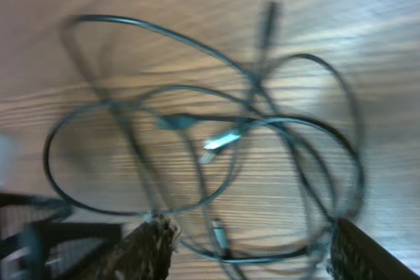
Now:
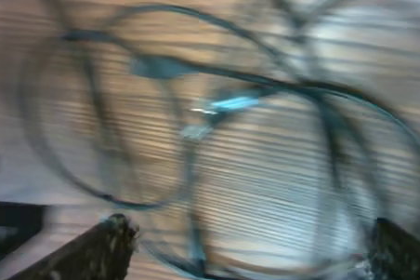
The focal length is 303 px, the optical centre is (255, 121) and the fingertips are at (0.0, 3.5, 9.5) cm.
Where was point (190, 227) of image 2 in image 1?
[214, 228]
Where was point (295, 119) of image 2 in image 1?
[268, 140]
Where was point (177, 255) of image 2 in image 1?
[208, 249]
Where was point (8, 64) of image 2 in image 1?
[75, 137]
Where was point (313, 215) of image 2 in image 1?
[294, 202]
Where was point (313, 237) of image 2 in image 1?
[299, 217]
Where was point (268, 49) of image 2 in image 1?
[241, 100]
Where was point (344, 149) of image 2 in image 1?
[301, 153]
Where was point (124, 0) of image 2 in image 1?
[146, 83]
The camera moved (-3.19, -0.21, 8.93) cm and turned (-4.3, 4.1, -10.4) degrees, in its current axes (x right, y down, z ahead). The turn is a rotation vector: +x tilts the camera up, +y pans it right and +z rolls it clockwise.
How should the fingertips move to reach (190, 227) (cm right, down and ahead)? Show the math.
In image 1: (214, 228)
Lens distortion: small
Without the rotation = (214, 228) rotated by (4.3, -4.1, 10.4) degrees = (176, 194)
Disparity in y = 194 - 227 = -33 px
Pixels from centre = 194 - 121 = 73 px
Depth = (focal length × move down - pixels from centre × move ahead) / disparity = (303 × (-0.21) - 73 × 8.93) / (-33) = (-63.63 - 651.89) / (-33) = -715.52 / (-33) = 21.7 cm
Right of the camera = (x - centre x) × depth / focal length = (190 - 255) × 21.7 / 303 = -4.7 cm
Down from the camera = (y - centre y) × depth / focal length = (227 - 121) × 21.7 / 303 = 7.6 cm
From the fingertips = (right, down, depth) - fingertips = (-4.7, 7.6, 21.7) - (0.0, 3.5, 9.5) = (-4.7, 4.1, 12.2) cm
Is that point where the fingertips would close? no
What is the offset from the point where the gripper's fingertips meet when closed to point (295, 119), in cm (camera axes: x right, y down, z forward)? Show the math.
In image 1: (268, 140)
Lens distortion: small
Without the rotation = (268, 140) rotated by (4.3, -4.1, 10.4) degrees = (245, 117)
Disparity in x = 245 - 295 = -50 px
Pixels from centre = 245 - 255 = -10 px
Depth = (focal length × move right - pixels from centre × move ahead) / disparity = (303 × (-3.19) - (-10) × 8.93) / (-50) = (-966.57 - (-89.3)) / (-50) = -877.27 / (-50) = 17.5 cm
Right of the camera = (x - centre x) × depth / focal length = (295 - 255) × 17.5 / 303 = 2.3 cm
Down from the camera = (y - centre y) × depth / focal length = (119 - 121) × 17.5 / 303 = -0.1 cm
From the fingertips = (right, down, depth) - fingertips = (2.3, -0.1, 17.5) - (0.0, 3.5, 9.5) = (2.3, -3.6, 8.0) cm
Is that point where the fingertips would close? no
